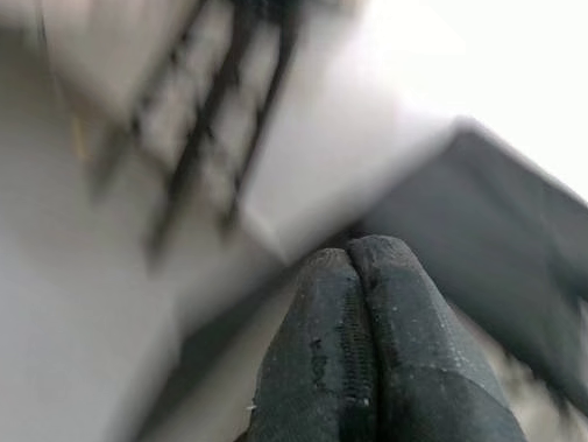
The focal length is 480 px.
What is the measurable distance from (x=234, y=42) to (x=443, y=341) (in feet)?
3.31

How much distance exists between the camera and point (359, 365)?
62 mm

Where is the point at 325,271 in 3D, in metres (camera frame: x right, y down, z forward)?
(0.006, 0.009, 0.081)

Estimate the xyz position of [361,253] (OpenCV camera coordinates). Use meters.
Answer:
(0.012, 0.006, 0.083)

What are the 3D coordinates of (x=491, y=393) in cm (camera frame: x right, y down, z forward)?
(2.5, 2.2, 5.9)

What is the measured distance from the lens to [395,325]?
65 mm

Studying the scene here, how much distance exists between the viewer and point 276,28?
0.97m

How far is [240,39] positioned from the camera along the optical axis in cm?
97.4

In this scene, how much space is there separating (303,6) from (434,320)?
987mm

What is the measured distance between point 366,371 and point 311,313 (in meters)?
0.01

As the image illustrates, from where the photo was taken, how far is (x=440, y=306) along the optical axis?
0.231 ft

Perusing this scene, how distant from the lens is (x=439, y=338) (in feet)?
0.21

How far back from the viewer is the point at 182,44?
109.3 centimetres

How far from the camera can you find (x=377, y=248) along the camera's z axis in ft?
0.27

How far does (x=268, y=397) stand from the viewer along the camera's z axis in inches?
2.57
